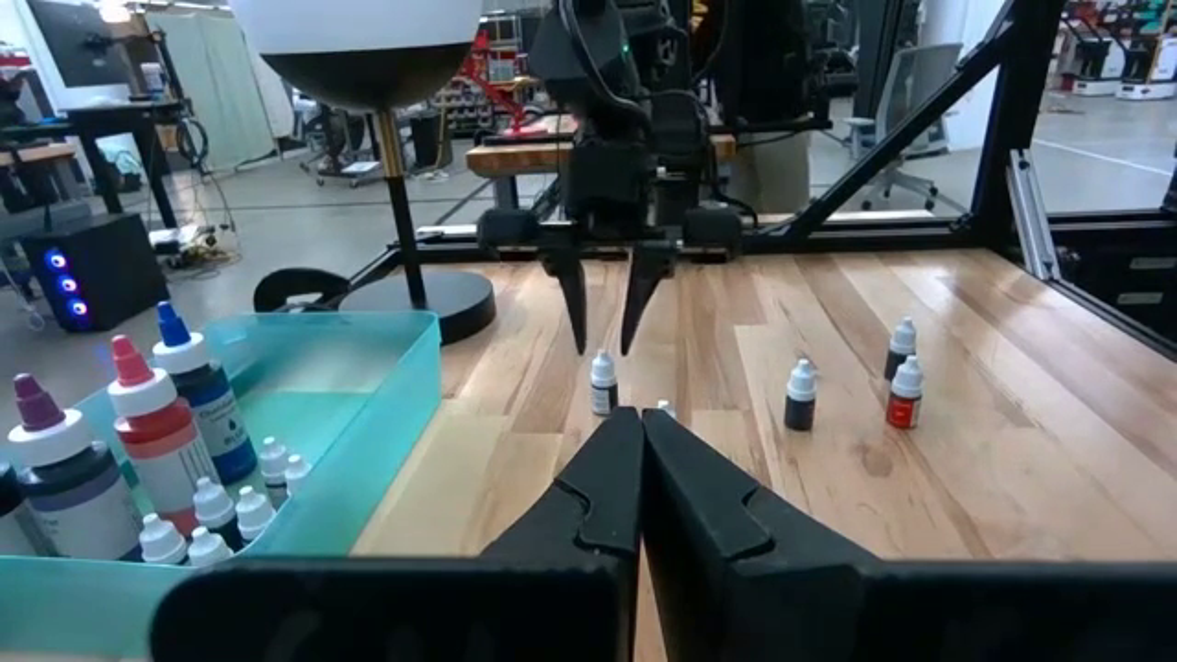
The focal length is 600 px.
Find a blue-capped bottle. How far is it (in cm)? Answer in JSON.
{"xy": [181, 350], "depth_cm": 34.7}
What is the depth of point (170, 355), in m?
0.343
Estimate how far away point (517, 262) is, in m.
0.765
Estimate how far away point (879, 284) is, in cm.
62.3
